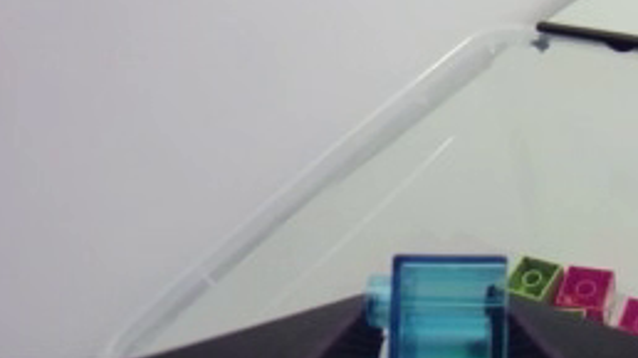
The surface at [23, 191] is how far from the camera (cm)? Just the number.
41.8
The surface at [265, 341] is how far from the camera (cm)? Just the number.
7.3
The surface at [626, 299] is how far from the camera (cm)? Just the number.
29.5
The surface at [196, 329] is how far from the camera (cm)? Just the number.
48.6
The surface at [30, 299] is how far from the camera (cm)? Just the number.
44.2
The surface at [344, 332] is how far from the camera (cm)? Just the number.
8.0
